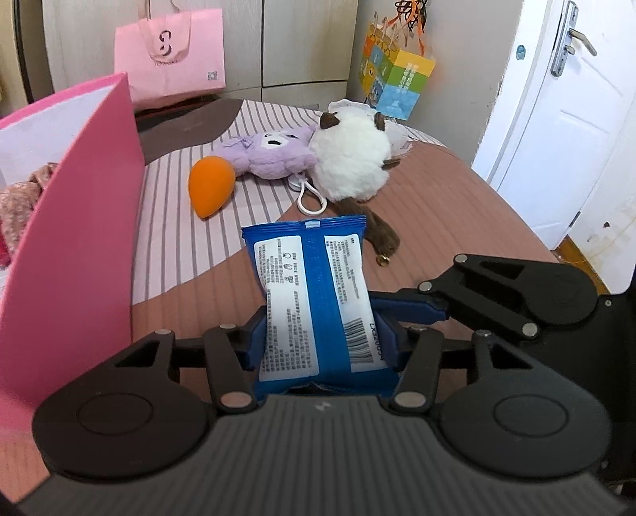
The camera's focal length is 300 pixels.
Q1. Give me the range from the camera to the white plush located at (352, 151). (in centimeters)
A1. I'd say 22.4 cm.

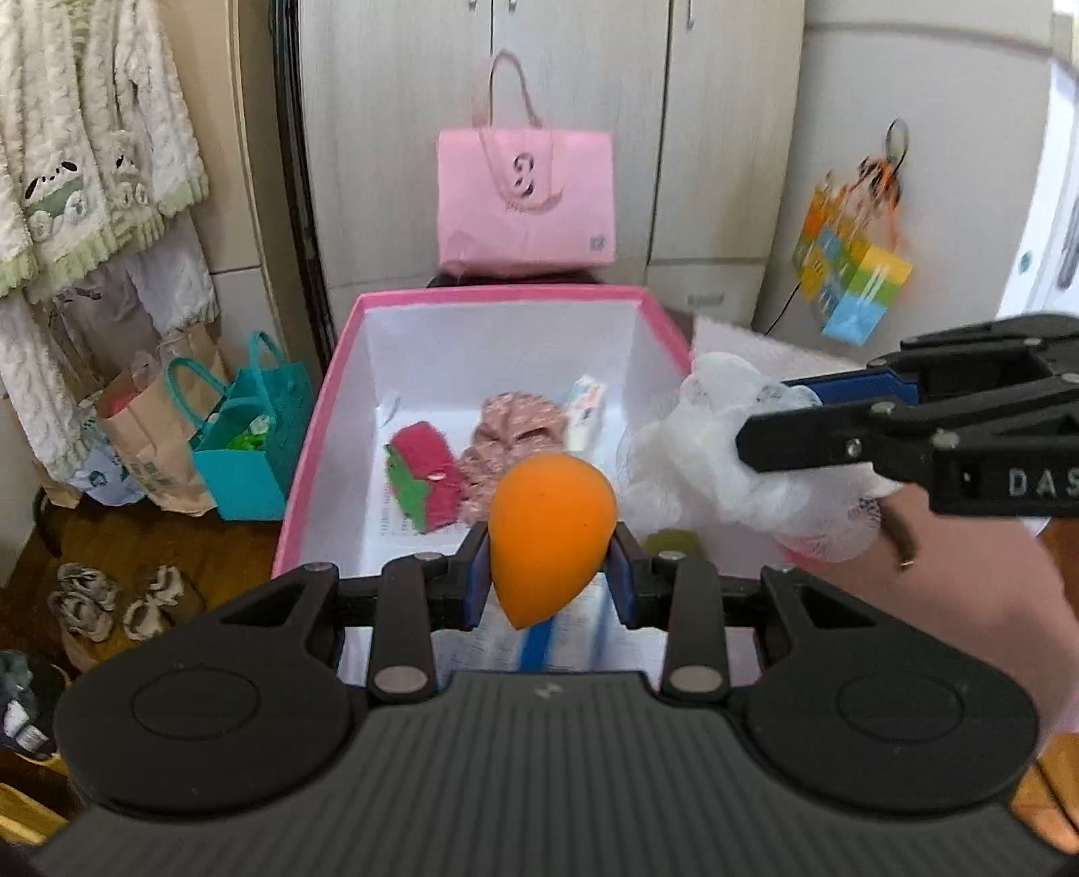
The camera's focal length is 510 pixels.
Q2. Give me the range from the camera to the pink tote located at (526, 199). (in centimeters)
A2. I'd say 82.2 cm.

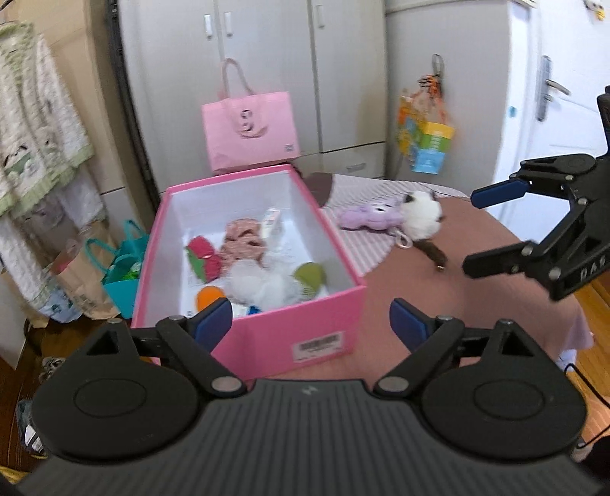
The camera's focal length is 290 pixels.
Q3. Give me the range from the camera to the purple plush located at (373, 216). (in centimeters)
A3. I'd say 45.7 cm.

